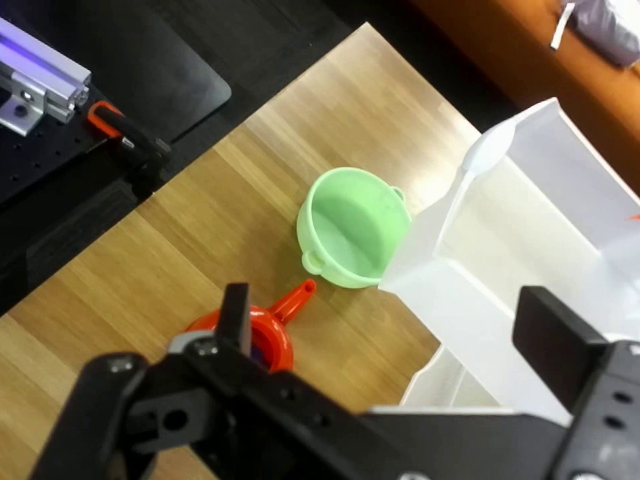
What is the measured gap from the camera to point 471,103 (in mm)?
2357

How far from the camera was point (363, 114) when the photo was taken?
780 mm

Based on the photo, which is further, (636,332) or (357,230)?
(357,230)

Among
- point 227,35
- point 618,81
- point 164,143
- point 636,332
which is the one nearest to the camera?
point 636,332

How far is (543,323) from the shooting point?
0.481ft

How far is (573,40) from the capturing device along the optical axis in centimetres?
213.4

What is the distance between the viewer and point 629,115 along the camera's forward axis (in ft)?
6.953

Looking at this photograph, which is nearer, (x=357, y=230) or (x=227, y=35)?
(x=357, y=230)

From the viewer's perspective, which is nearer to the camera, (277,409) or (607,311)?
(277,409)

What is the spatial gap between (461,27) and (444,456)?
2.366 meters

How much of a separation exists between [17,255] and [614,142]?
2.353 meters

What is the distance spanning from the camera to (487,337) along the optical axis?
1.126 feet

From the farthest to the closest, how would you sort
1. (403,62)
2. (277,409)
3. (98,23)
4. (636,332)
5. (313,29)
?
(313,29)
(403,62)
(98,23)
(636,332)
(277,409)

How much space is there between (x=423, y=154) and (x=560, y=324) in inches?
27.57

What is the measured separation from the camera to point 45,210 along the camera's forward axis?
47.6 centimetres

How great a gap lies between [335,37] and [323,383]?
1833 millimetres

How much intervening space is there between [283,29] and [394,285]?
5.963 ft

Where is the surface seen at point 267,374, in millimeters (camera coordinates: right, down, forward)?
(-11, 27, 97)

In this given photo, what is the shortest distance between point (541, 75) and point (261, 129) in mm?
1855

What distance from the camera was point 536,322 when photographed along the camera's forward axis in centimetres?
15.1

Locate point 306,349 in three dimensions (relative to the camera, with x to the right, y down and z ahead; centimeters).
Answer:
(-1.6, 12.7, 56.8)

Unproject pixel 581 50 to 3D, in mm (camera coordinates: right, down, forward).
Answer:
(1098, -802, 2134)

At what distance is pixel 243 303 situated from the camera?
140mm
